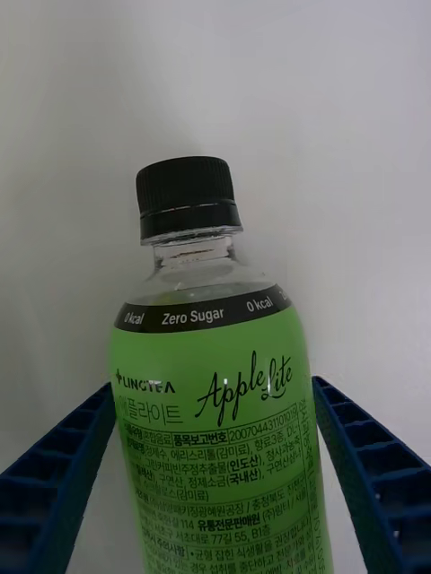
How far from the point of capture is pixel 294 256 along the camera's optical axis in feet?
0.51

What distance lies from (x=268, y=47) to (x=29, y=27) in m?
0.09

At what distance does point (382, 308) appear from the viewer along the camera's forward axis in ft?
0.55

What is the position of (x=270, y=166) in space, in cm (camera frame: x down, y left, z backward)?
(-5.2, -2.4, -15.2)

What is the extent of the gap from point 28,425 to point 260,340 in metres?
0.10

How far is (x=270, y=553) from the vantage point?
0.296 ft

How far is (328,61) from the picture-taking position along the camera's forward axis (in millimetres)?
155

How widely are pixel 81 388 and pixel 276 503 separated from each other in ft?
0.28

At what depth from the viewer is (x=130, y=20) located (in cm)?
13.6

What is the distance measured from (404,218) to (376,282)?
0.03 m

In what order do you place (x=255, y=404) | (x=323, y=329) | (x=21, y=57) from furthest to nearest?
(x=323, y=329)
(x=21, y=57)
(x=255, y=404)

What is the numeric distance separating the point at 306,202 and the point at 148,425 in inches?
4.51

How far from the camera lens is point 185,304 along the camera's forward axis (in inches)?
3.55

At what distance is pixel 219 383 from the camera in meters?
0.09

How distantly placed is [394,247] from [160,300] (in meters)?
0.13

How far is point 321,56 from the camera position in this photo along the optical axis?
0.505 feet

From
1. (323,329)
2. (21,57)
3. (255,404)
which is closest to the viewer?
(255,404)

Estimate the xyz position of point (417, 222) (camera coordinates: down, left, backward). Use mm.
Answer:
(-32, -98, -169)

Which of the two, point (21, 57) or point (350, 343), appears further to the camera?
point (350, 343)

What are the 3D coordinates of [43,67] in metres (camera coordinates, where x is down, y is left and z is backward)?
(-0.082, 0.064, -0.130)

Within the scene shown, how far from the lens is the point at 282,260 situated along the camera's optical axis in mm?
155

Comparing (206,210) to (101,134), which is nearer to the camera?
(206,210)
